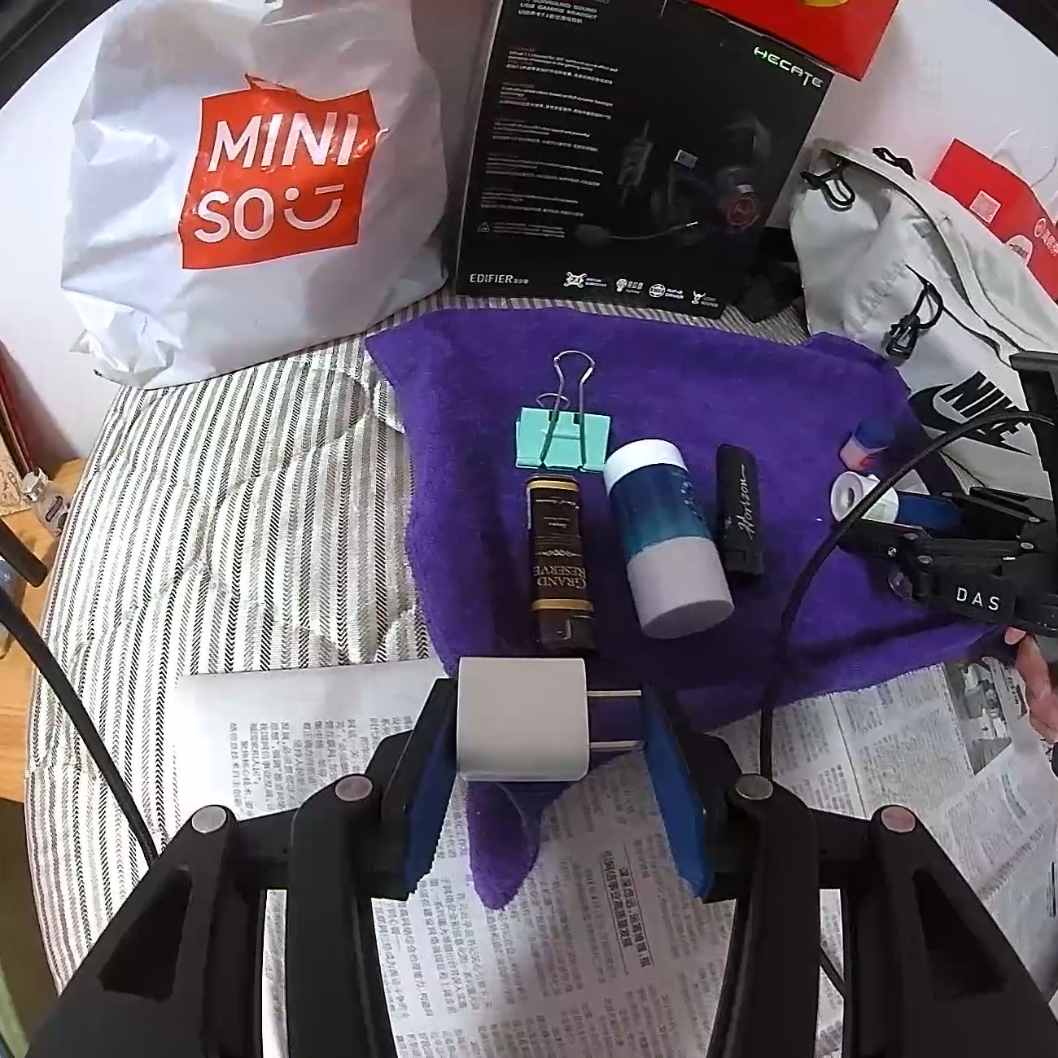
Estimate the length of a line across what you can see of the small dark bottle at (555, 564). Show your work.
Physical size ≈ 2.1 cm
Edges: (530, 568), (585, 561)
Size in pixels = √((585 - 530)² + (568 - 561)²) = 55 px
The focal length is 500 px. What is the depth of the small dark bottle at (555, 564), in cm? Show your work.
Depth = focal length × physical size / size in pixels = 500 × 2.1 / 55 = 19.1 cm
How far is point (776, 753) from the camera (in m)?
0.18
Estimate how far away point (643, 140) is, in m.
0.21
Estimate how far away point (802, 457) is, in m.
0.27
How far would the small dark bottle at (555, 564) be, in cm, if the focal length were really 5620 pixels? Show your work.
Depth = focal length × physical size / size in pixels = 5620 × 2.1 / 55 = 214.6 cm
